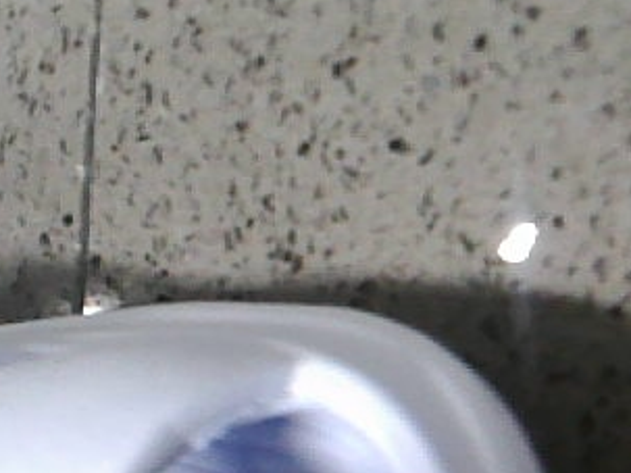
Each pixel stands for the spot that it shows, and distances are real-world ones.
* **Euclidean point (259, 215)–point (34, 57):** 55 millimeters
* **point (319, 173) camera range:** 144 millimeters
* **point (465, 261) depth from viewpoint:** 130 millimeters
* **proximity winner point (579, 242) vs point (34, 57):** point (579, 242)
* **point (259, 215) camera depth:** 150 millimeters
